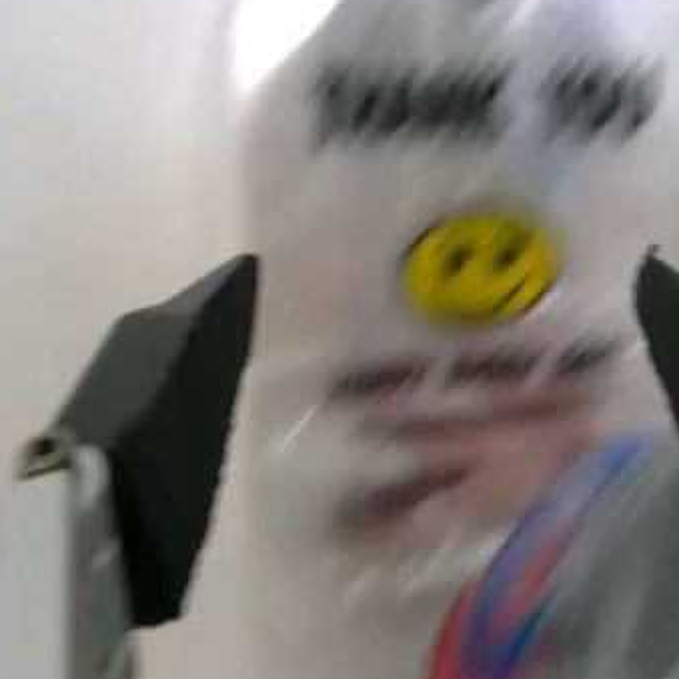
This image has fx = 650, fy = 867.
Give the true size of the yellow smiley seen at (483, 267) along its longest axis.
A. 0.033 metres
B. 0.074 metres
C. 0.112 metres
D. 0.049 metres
C. 0.112 metres
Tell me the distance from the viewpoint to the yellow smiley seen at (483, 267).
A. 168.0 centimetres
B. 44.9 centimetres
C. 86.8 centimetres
B. 44.9 centimetres
